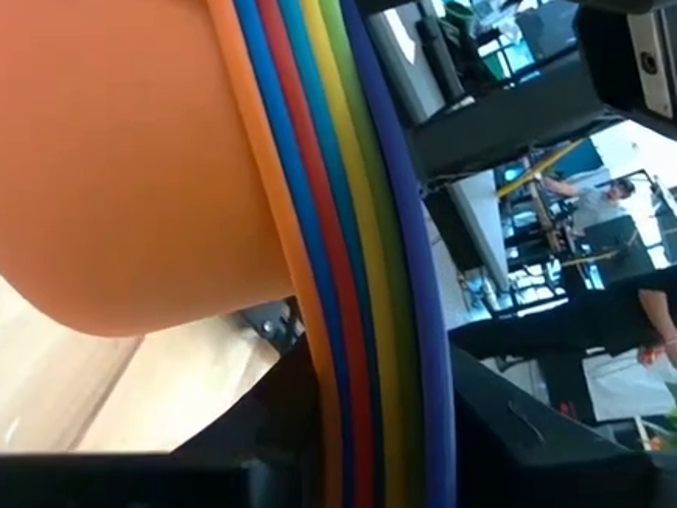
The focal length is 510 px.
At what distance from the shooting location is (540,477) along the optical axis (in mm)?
54

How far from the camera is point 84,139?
0.07 m

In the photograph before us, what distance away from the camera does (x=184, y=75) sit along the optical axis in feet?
0.22

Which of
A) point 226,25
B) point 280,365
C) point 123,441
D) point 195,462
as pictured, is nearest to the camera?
point 195,462

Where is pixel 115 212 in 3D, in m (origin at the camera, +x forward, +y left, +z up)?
(0.074, 0.033, 0.006)

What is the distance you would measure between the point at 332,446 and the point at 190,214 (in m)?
0.04

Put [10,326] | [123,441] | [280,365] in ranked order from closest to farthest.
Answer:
[280,365] < [10,326] < [123,441]

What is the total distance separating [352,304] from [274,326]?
408 millimetres

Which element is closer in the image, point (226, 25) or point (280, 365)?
point (226, 25)

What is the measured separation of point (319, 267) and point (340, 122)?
0.064 ft

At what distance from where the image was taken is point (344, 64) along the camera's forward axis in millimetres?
63

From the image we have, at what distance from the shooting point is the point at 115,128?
6.9 cm

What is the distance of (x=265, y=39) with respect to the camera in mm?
63

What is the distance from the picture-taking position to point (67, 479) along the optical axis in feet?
0.11

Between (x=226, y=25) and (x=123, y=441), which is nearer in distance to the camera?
(x=226, y=25)

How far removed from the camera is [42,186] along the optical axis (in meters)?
0.07

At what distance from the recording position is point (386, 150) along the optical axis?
6.6cm

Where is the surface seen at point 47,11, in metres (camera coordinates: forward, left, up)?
(0.066, 0.039, 0.032)

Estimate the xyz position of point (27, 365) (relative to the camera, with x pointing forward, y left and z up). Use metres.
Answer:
(0.278, 0.176, -0.063)

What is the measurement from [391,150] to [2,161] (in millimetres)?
55

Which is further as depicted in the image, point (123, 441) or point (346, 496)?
point (123, 441)
